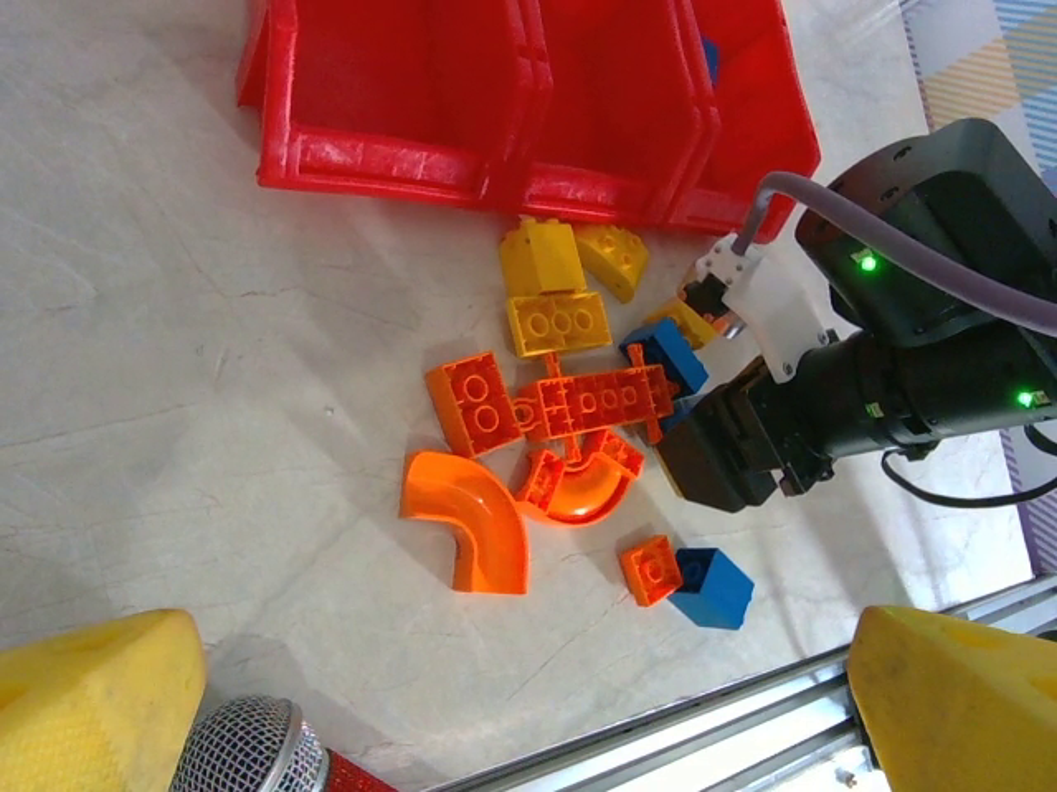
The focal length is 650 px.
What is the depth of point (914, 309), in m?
0.240
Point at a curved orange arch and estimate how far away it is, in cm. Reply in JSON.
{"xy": [453, 490], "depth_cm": 31.4}
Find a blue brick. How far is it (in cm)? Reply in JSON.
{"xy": [714, 598], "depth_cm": 37.1}
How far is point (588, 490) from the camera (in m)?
0.359
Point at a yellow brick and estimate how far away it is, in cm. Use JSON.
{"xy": [537, 254], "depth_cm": 35.0}
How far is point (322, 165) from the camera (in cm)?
28.4
